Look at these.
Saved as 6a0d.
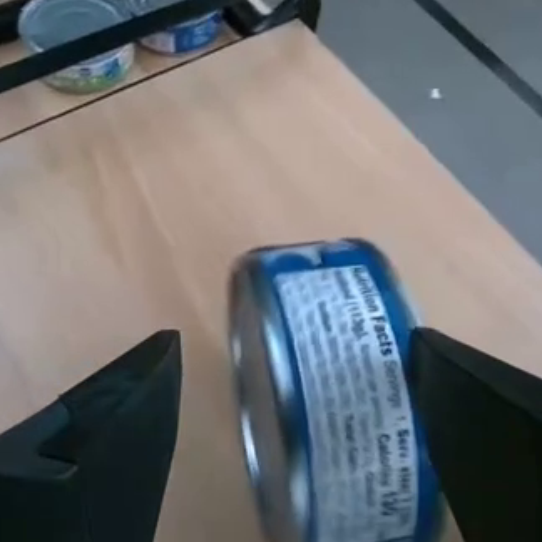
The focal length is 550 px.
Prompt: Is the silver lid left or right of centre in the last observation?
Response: left

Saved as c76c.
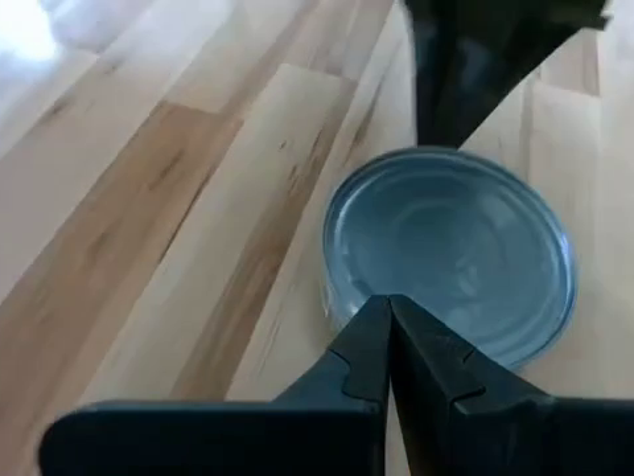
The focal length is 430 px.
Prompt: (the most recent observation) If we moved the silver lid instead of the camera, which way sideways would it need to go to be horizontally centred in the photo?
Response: left

